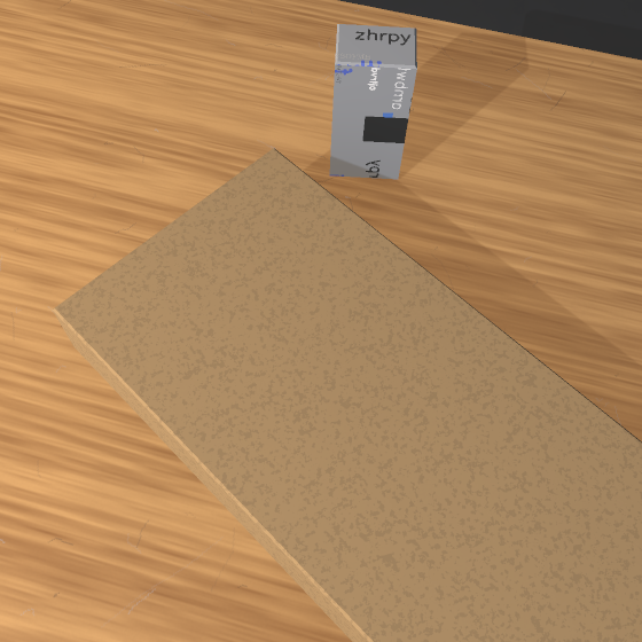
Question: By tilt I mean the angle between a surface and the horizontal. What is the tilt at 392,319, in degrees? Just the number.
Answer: 0

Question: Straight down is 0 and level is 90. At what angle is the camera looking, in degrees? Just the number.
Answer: 29

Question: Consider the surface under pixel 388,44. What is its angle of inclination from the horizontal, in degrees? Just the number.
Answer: 0

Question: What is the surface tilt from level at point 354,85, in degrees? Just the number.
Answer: 90

